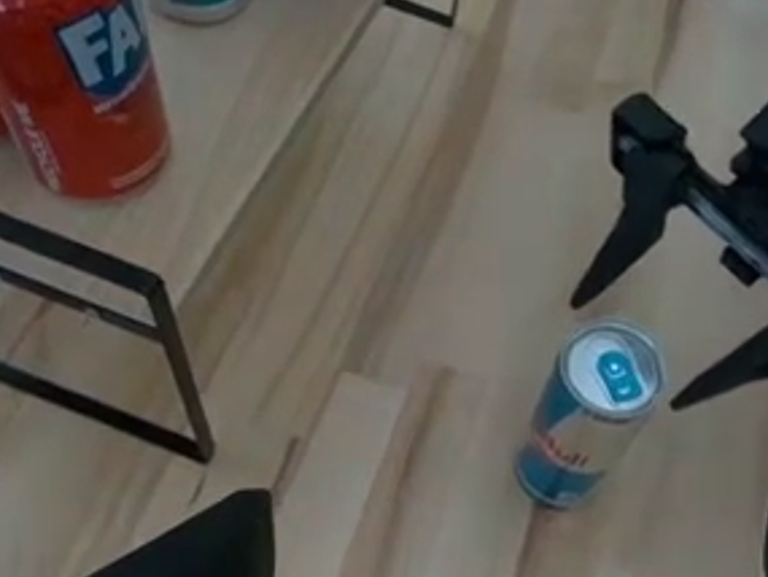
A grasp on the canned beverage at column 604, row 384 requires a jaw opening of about 4.6cm.
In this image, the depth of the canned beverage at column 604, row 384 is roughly 40.2cm.
